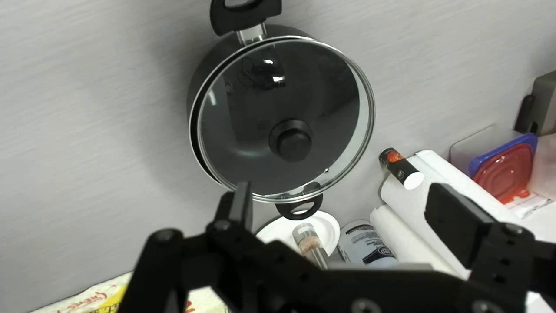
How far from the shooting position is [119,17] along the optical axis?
0.41 meters

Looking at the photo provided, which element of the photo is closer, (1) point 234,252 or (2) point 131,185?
(1) point 234,252

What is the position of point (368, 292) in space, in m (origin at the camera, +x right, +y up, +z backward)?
(0.023, -0.034, -0.081)

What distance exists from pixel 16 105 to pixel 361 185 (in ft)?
2.05

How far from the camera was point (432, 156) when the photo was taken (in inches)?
25.47

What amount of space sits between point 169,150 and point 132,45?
0.17 m

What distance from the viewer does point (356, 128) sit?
0.47 meters

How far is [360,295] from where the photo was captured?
0.250 ft

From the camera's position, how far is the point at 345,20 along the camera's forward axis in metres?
0.50

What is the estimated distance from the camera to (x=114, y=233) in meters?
0.60

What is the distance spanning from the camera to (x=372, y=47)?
53.4cm

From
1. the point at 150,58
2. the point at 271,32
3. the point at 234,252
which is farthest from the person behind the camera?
the point at 150,58

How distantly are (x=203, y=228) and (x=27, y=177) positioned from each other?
309mm

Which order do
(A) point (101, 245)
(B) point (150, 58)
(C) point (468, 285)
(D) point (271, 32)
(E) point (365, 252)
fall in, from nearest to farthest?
1. (C) point (468, 285)
2. (D) point (271, 32)
3. (B) point (150, 58)
4. (A) point (101, 245)
5. (E) point (365, 252)

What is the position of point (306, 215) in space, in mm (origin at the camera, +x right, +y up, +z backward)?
(49, -101, -556)

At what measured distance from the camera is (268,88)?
412 millimetres

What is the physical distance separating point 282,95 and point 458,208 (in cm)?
31.2

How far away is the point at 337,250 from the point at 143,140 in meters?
0.50

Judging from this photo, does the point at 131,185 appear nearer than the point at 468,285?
No

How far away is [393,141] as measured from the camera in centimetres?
66.5

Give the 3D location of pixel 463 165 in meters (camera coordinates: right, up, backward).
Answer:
(0.399, -0.017, -0.688)

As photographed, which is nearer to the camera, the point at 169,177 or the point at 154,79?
the point at 154,79

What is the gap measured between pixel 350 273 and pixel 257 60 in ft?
1.11
